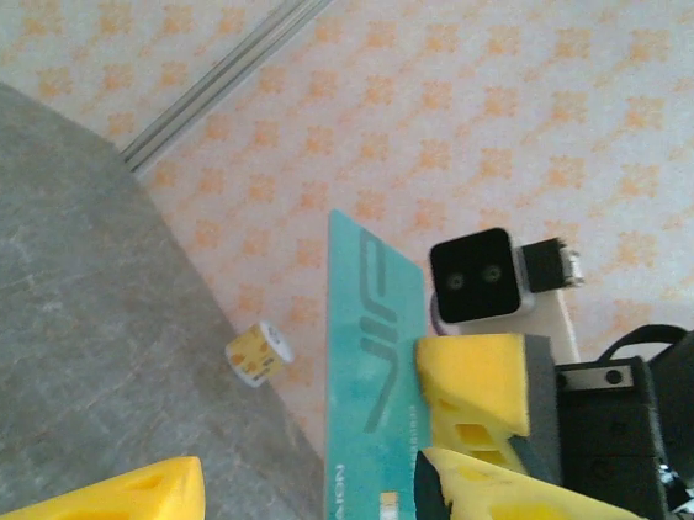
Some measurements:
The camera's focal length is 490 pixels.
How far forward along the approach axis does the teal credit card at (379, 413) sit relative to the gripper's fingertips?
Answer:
3.7 cm
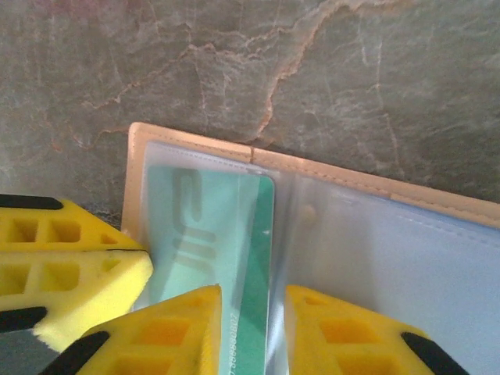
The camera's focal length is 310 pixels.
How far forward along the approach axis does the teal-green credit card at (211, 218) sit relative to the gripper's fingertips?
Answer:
2.4 cm
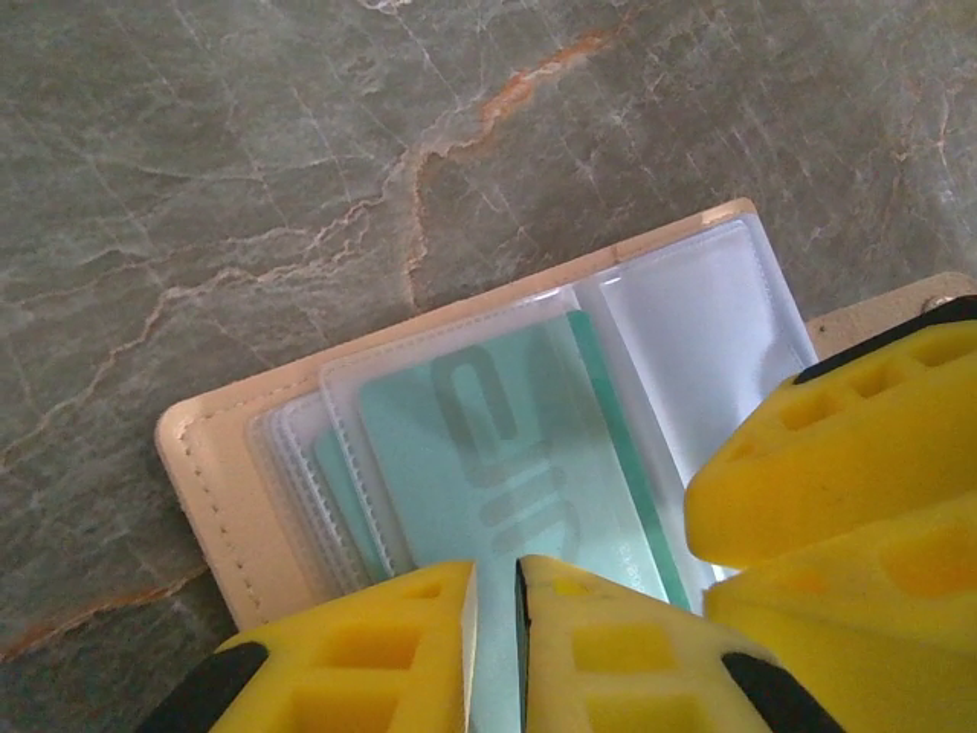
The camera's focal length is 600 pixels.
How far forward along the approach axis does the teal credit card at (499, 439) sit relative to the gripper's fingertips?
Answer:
2.3 cm
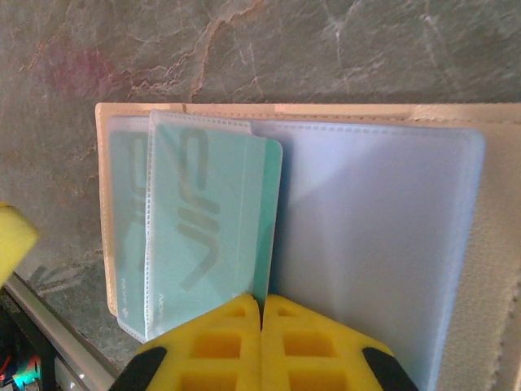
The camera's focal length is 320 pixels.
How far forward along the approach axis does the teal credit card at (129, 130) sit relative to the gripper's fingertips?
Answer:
5.4 cm
